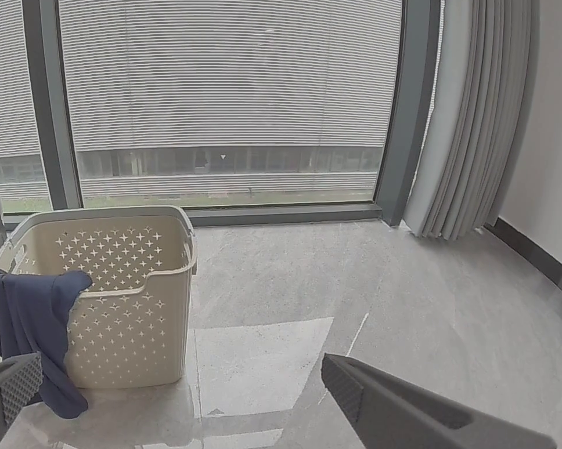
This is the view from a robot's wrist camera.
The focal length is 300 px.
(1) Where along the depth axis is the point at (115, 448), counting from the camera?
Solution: That's 0.47 meters.
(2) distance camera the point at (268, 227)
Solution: The camera is 1.37 meters from the point at (268, 227).
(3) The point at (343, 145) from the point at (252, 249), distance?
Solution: approx 0.66 meters
